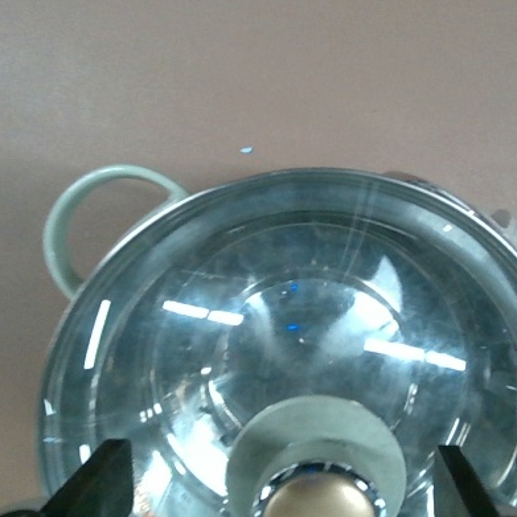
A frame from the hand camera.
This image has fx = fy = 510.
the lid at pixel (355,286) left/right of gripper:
Right.
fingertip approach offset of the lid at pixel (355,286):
0.153m.
